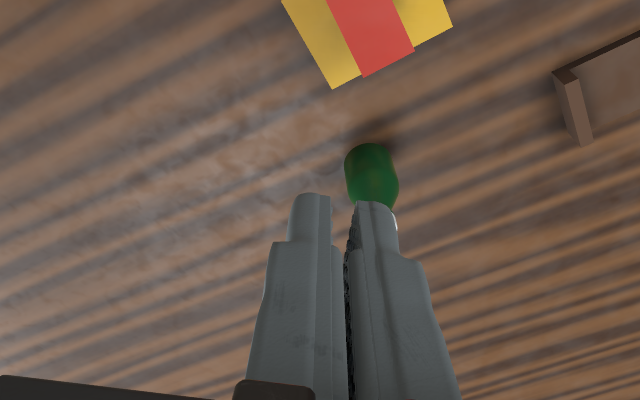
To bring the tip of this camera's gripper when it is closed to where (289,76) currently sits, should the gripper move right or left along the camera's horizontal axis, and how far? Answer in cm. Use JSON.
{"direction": "left", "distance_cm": 3.8}

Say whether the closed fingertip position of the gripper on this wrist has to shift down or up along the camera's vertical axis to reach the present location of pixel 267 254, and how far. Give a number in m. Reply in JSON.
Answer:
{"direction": "down", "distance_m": 0.065}

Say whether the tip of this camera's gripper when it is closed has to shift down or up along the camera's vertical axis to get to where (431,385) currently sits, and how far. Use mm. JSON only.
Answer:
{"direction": "down", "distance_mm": 19}

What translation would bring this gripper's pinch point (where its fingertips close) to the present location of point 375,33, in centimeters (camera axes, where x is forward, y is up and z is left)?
(24.0, 13.9, -3.8)

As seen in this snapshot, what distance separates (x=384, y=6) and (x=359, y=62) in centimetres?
4.5

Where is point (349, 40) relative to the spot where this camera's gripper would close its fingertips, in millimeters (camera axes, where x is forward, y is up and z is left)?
(244, 135, -18)

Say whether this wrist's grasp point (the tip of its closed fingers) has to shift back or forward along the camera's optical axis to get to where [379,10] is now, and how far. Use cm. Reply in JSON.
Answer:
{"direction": "forward", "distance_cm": 23.4}

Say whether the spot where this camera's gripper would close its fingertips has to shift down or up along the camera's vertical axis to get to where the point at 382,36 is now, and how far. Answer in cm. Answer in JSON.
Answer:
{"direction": "up", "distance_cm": 13.6}

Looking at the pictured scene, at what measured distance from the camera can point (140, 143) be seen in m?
0.607

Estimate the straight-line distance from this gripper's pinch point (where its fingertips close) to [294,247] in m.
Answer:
0.038

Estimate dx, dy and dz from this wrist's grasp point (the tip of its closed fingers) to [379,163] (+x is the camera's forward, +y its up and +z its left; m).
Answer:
(0.428, 0.053, -0.063)

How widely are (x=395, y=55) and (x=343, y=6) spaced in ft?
0.177

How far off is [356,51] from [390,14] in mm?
37

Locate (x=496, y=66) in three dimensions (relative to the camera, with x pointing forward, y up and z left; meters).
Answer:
(0.568, 0.148, -0.195)

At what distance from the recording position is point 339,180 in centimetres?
65.2

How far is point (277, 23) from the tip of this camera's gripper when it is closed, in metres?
0.425

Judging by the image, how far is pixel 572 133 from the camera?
605 millimetres

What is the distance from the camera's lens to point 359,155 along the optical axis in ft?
1.968

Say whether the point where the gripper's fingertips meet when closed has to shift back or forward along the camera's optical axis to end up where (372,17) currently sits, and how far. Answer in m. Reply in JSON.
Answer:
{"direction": "forward", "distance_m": 0.236}

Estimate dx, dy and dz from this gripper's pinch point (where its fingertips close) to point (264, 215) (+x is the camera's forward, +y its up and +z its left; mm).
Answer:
(528, -9, 78)
